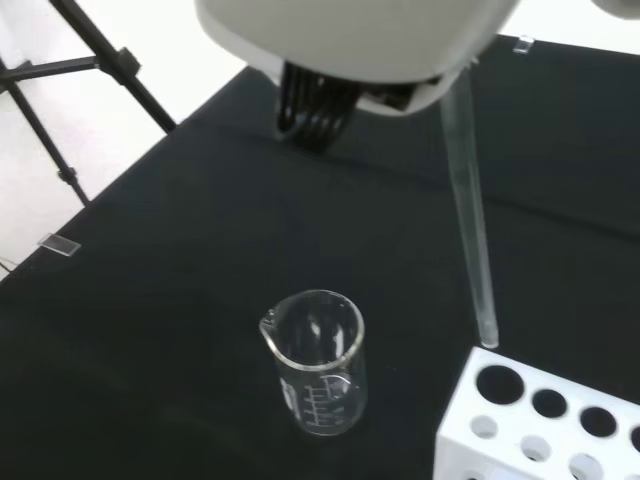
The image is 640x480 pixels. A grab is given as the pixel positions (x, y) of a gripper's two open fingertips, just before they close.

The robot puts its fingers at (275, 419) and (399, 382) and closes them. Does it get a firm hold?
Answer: No

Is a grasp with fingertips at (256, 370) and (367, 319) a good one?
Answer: Yes

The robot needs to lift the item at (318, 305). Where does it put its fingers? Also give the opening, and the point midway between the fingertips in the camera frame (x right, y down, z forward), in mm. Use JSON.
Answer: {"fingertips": [[254, 361], [376, 340]], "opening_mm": 90, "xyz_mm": [-5, 80, 443]}

